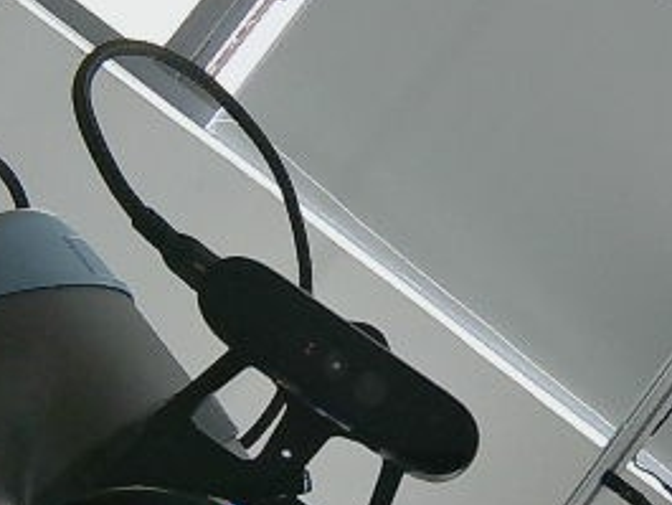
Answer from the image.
From the lens, the surface at (130, 432) is about thirty-seven centimetres away.
As far as I can tell, the surface at (437, 211) is two hundred seventy-four centimetres from the camera.
Seen from the camera, of the surface at (330, 115) and the surface at (57, 298) the further one is the surface at (330, 115).
